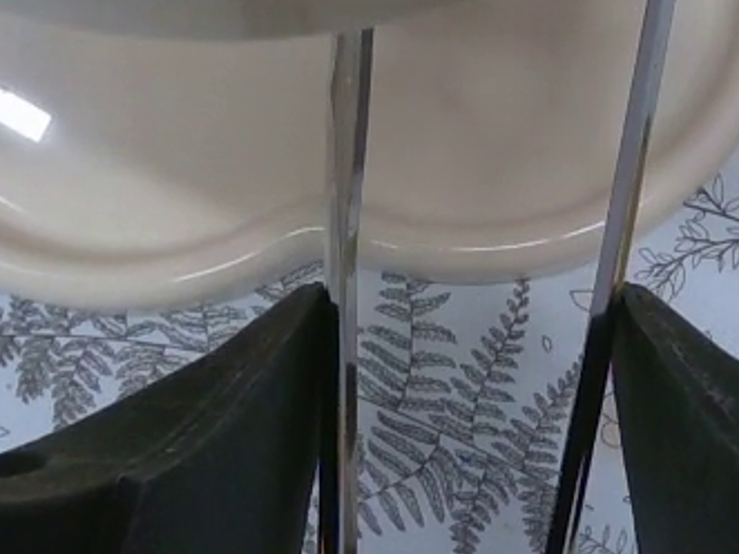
**Question:** Guess how far the spot at (x=144, y=414) is from the lens. No need to be exact. Reply in plain English.
**Answer:** Along the camera's viewing axis, the spot at (x=144, y=414) is 0.09 m out.

**Question:** Guess how far the spot at (x=222, y=159) is from the lens. No need to be exact. Reply in plain English.
**Answer:** Along the camera's viewing axis, the spot at (x=222, y=159) is 0.23 m out.

**Question:** Guess how far the spot at (x=119, y=108) is from the lens. No need to be exact. Reply in plain English.
**Answer:** Along the camera's viewing axis, the spot at (x=119, y=108) is 0.23 m out.

